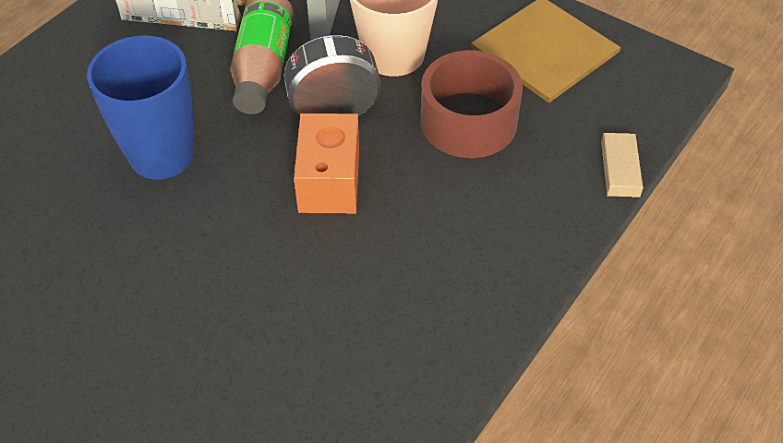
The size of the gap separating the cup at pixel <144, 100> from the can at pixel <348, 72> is 85 millimeters.
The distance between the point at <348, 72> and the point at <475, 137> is 126 millimeters.
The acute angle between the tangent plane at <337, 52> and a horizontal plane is 8 degrees.
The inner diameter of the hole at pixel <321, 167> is 11 millimeters.
